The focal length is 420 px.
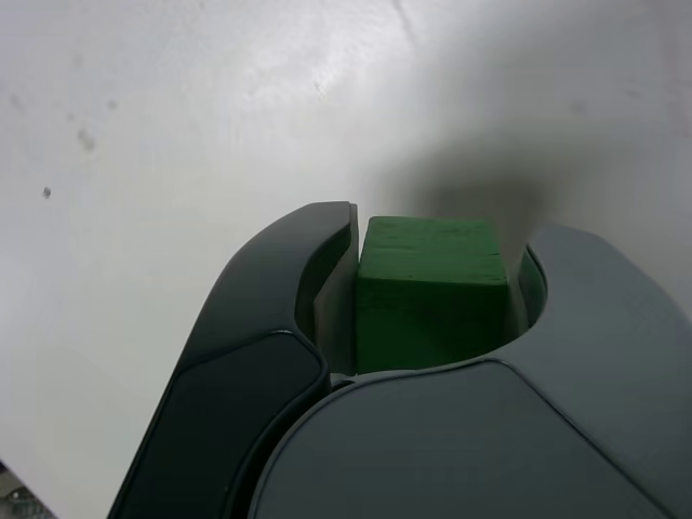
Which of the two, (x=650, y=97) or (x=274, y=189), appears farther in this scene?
(x=274, y=189)

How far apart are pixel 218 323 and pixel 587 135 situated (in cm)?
16.1

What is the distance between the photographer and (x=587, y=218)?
181 mm

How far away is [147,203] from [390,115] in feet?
0.45

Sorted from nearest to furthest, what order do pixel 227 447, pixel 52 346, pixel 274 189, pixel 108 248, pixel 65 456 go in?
pixel 227 447 < pixel 274 189 < pixel 108 248 < pixel 52 346 < pixel 65 456

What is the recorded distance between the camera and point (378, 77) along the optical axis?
0.17m

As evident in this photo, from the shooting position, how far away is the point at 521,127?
0.17m

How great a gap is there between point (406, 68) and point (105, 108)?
14.7cm

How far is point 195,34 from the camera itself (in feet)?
0.59

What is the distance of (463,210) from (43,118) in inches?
8.52

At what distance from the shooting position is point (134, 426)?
31.8 centimetres

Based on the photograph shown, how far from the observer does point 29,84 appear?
0.21 m

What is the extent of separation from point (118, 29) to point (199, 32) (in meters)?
0.04

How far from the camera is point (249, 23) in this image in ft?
0.57

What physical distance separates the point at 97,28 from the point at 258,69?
0.259 ft

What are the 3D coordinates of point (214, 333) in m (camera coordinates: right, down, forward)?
(-0.024, 0.014, 0.078)

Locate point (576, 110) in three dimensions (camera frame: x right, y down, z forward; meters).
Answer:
(0.091, -0.058, 0.163)

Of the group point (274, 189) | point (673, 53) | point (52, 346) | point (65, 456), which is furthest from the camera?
point (65, 456)

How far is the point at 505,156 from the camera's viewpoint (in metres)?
0.18

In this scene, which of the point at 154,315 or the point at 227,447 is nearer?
the point at 227,447

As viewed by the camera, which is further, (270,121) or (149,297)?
(149,297)

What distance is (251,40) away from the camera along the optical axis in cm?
17.5

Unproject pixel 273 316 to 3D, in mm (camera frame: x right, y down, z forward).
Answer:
(-13, 11, 80)
